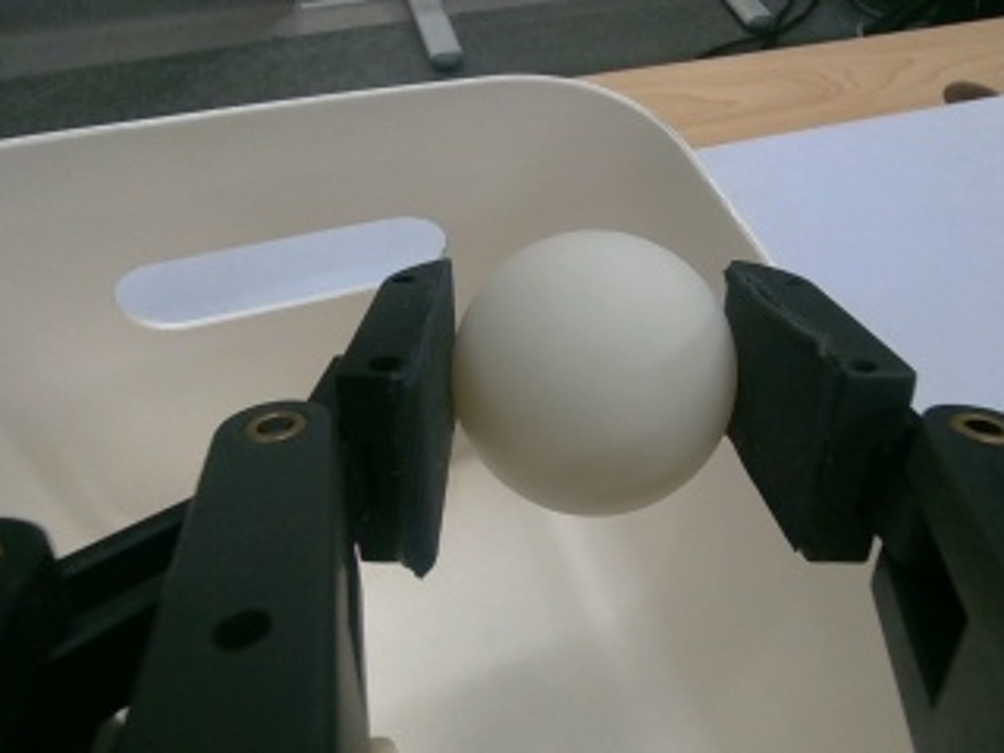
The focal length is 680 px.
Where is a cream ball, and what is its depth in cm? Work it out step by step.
Position in the image: (594, 374)
Edge pixels: (456, 371), (735, 371)
Size in the image = 735 − 456 = 279 px
True size ≈ 4.3 cm
Distance from the camera = focal length × true size / size in the image = 680 × 4.3 / 279 = 10.5 cm
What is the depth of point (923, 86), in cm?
47.1
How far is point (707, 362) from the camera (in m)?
0.103
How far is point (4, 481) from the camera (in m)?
0.173
